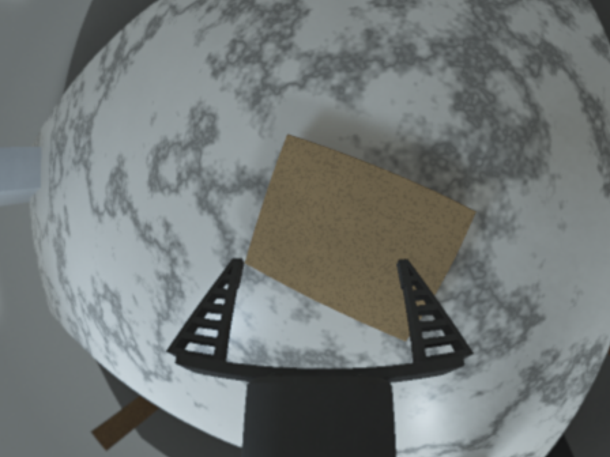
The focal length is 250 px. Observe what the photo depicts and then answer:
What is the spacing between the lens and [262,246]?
0.223 meters

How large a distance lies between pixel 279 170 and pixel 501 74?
226 mm

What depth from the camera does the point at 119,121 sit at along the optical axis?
320mm

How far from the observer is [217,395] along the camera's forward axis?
32.9cm

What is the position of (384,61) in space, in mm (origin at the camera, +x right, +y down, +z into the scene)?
(70, -150, 184)

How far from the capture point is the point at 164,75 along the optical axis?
27.3cm

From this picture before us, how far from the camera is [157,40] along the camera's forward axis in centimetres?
27.4

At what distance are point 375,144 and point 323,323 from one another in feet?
0.581

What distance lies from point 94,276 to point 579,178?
2.639 feet

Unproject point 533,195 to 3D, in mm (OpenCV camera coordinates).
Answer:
(200, -29, 156)

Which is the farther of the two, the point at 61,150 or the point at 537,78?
the point at 61,150

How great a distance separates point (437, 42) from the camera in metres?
0.163

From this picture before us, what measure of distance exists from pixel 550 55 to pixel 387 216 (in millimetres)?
253

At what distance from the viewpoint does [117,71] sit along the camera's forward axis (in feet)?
1.040

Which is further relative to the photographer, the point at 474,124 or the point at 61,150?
the point at 61,150

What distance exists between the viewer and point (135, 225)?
0.327 m

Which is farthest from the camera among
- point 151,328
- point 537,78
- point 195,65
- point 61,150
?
point 61,150

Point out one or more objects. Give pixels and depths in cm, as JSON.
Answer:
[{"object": "box", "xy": [353, 233], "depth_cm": 19.4}]
